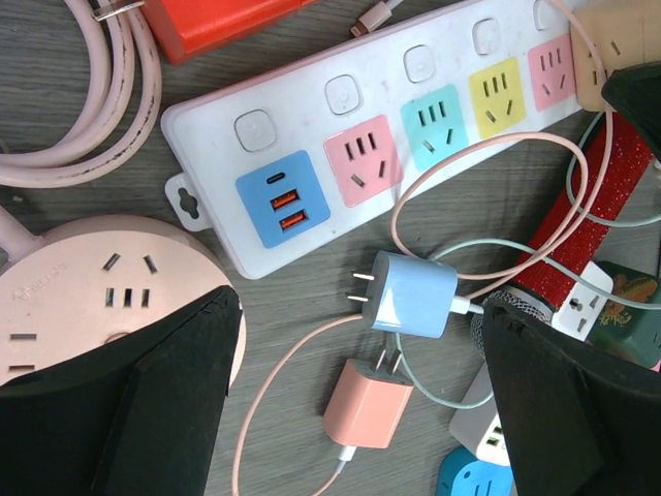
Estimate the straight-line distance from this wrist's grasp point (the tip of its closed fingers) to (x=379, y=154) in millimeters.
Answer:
88

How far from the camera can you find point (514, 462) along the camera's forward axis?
4.40 inches

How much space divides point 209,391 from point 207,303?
0.078 feet

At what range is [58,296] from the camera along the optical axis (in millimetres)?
175

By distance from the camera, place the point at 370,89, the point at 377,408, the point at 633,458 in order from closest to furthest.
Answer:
the point at 633,458, the point at 370,89, the point at 377,408

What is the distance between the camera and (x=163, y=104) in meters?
0.197

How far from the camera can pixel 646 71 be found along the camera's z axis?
19.1 cm

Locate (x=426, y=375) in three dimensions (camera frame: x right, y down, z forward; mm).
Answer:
(66, 87, 300)

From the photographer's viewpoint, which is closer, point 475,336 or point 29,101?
point 29,101

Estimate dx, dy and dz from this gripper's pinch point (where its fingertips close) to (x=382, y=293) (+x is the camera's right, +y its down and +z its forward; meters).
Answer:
(0.018, 0.006, 0.087)

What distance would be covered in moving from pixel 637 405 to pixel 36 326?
0.628 feet

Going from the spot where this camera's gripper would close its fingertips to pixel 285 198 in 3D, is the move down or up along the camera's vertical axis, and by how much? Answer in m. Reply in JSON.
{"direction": "up", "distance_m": 0.040}

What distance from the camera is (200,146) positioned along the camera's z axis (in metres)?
0.179

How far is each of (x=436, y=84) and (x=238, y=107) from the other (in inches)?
3.75

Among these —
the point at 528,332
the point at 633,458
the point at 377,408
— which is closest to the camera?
the point at 633,458

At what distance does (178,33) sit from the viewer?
0.141 meters

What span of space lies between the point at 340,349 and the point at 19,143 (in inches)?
7.17

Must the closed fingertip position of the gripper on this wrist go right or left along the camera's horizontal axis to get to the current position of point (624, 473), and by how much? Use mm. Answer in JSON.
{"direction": "right", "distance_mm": 35}

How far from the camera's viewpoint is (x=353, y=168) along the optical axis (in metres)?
0.206

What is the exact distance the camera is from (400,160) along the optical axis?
0.214 meters

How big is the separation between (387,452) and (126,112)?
25.8 centimetres

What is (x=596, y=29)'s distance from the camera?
219mm

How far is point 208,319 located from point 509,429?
8.5cm

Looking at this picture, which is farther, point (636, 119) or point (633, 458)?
point (636, 119)

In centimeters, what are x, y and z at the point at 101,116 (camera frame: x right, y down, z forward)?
(-8.7, -5.1, 17.9)

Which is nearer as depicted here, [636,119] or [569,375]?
[569,375]

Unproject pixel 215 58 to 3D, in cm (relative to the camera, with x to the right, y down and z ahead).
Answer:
(-5.0, -8.3, 20.0)
